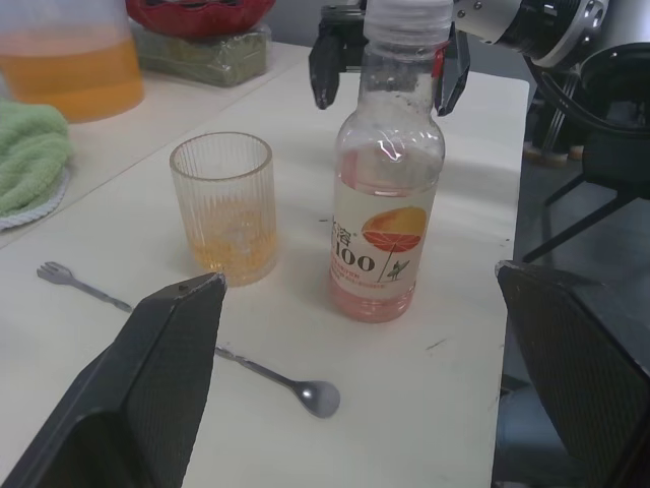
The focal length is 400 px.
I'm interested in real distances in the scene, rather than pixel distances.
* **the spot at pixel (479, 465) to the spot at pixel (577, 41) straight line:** 11.8 inches
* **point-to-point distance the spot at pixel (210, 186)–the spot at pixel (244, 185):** 0.8 inches
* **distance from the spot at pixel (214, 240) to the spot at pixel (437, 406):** 7.1 inches
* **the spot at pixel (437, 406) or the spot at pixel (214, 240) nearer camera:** the spot at pixel (437, 406)
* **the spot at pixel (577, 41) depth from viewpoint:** 11.6 inches
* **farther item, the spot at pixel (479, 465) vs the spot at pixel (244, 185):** the spot at pixel (244, 185)
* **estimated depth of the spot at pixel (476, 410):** 9.2 inches
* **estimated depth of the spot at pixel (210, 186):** 10.0 inches
